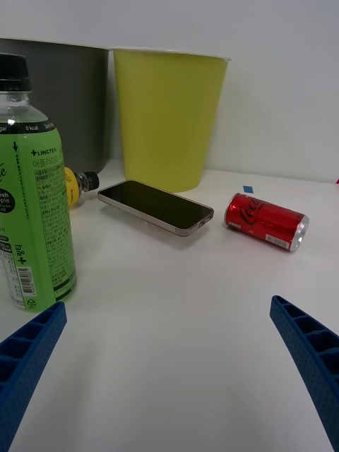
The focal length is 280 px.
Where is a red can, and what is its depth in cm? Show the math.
Location: (289, 229)
Edge pixels: (228, 206), (304, 235)
Span in the image = √((304 - 228)² + (235 - 206)²) = 81 px
Actual span ≈ 10.8 cm
Depth = focal length × actual span / span in the image = 280 × 10.8 / 81 = 37.3 cm
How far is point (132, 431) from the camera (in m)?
0.179
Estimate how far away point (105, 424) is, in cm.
18.2
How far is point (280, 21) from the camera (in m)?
0.506
